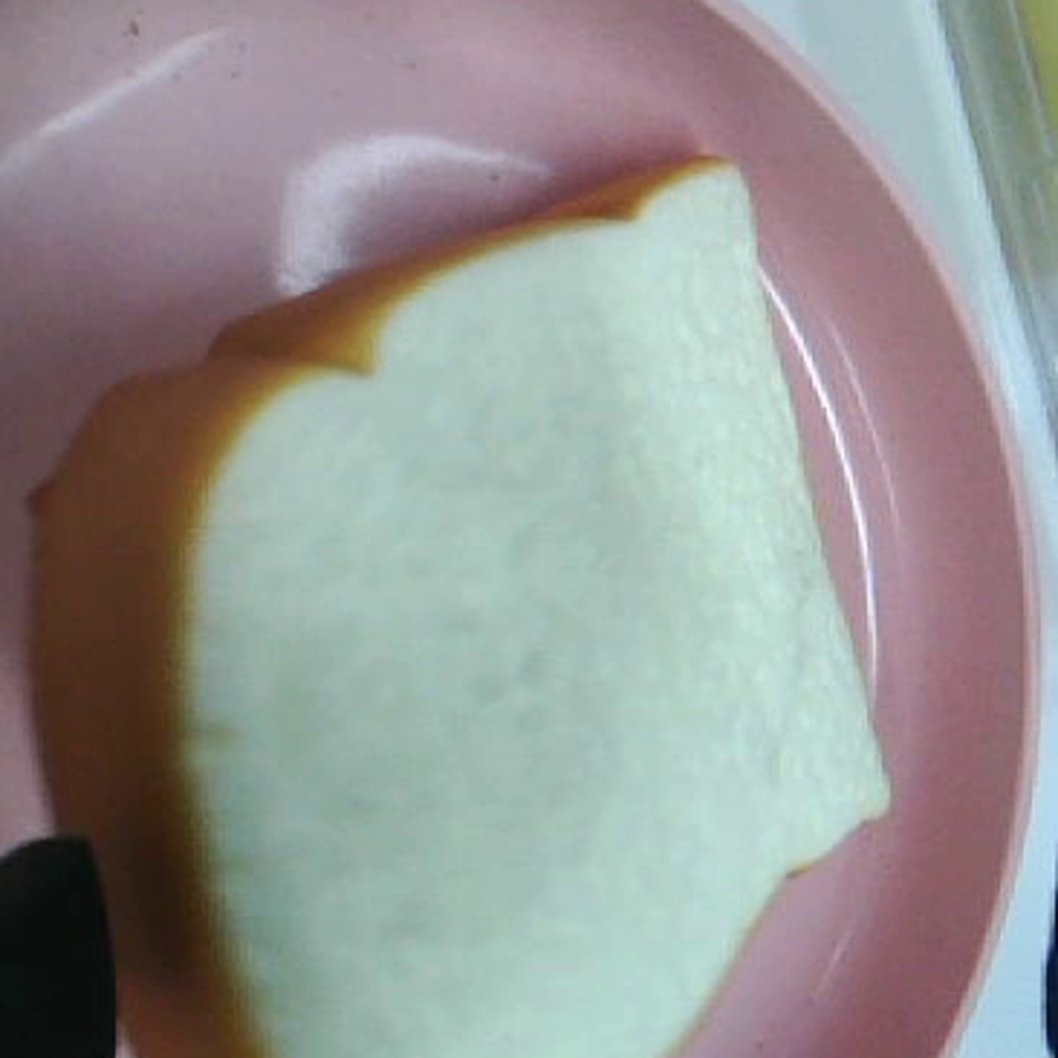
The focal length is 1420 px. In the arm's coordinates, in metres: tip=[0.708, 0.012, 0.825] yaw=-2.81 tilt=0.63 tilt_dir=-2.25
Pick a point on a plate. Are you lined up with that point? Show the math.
Plate: at (62, 145)
Where the gripper would land if it went straight down: (224, 758)
Gap right in the picture: about -0.022 m
Gap up in the picture: about 0.077 m
Picture right, in the arm's axes = (cos(yaw), sin(yaw)) = (cos(-2.81), sin(-2.81)) = (-0.946, -0.326)
Picture up, in the arm's axes = (-sin(yaw), cos(yaw)) = (0.326, -0.946)
Move = gap right * picture right + gap up * picture up = -0.022 * (-0.946, -0.326) + 0.077 * (0.326, -0.946) = (0.046, -0.066) m
Target = tip + move = (0.708, 0.012) + (0.046, -0.066) = (0.754, -0.054) m
Length of the move = sqrt(0.046^2 + (-0.066)^2) = 0.080 m
Lined up (within 0.02 m)? 0.080 >= 0.02, so no
